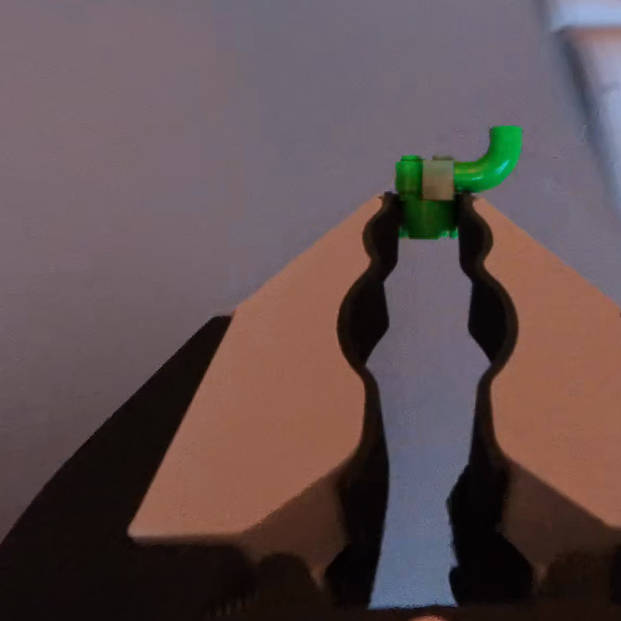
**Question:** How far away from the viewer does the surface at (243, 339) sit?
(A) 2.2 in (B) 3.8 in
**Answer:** B

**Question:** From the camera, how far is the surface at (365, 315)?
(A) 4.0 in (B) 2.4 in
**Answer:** A

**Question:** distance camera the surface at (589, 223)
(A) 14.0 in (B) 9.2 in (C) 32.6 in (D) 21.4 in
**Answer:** B

